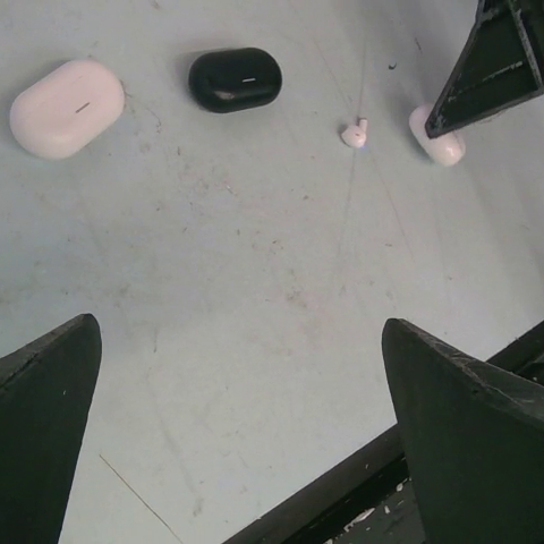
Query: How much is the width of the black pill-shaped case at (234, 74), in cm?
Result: 3.8 cm.
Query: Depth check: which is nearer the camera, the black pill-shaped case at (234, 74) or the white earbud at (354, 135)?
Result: The black pill-shaped case.
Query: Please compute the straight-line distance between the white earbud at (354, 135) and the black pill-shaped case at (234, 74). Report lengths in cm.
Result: 10.3 cm.
